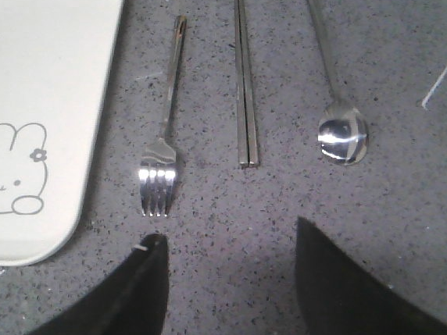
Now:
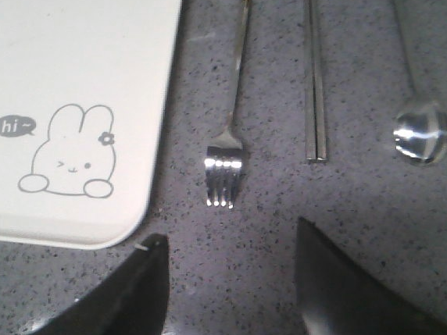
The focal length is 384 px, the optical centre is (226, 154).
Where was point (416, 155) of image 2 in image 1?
[339, 157]
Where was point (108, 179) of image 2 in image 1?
[38, 195]
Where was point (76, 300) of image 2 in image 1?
[1, 320]
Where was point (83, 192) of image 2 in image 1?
[11, 210]
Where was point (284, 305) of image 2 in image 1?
[221, 308]
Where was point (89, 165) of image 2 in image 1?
[19, 182]
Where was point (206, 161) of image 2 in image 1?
[141, 171]
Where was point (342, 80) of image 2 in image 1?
[270, 92]
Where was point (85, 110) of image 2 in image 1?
[17, 128]
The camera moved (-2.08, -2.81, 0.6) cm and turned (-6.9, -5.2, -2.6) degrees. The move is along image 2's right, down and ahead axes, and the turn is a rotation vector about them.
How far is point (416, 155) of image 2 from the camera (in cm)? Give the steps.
In image 1: (339, 157)
Lens distortion: small
With the camera's turn undone = (339, 157) rotated by (6.9, 5.2, 2.6) degrees = (380, 116)
Disparity in y = 116 - 155 = -39 px
Pixels from centre = 116 - 154 = -38 px
Depth = (focal length · move down - pixels from centre · move ahead) / disparity = (384 · (-2.81) - (-38) · 0.6) / (-39) = (-1079.04 - (-22.8)) / (-39) = -1056.24 / (-39) = 27.1 cm
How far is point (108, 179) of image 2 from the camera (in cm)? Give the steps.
In image 1: (38, 195)
Lens distortion: small
With the camera's turn undone = (38, 195) rotated by (6.9, 5.2, 2.6) degrees = (80, 140)
Disparity in y = 140 - 179 = -39 px
Pixels from centre = 140 - 154 = -14 px
Depth = (focal length · move down - pixels from centre · move ahead) / disparity = (384 · (-2.81) - (-14) · 0.6) / (-39) = (-1079.04 - (-8.4)) / (-39) = -1070.64 / (-39) = 27.5 cm
